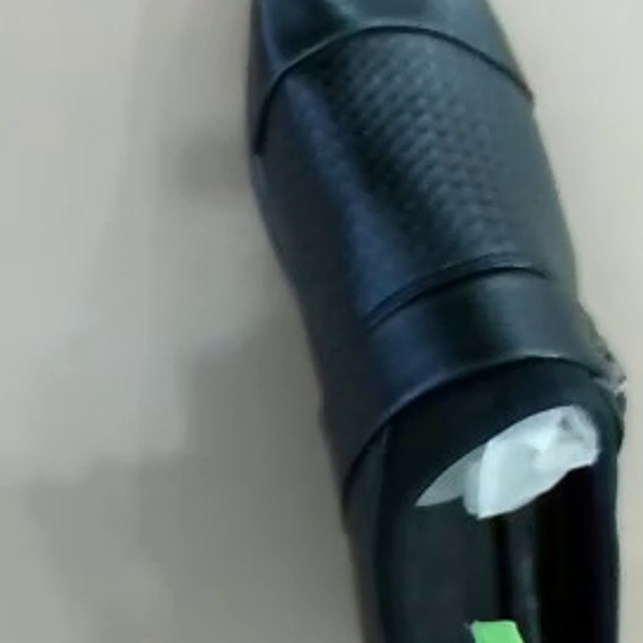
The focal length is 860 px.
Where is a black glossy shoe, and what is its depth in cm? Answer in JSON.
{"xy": [407, 192], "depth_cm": 20.0}
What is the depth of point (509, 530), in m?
0.203
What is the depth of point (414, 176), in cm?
20.1
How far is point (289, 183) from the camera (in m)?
0.227
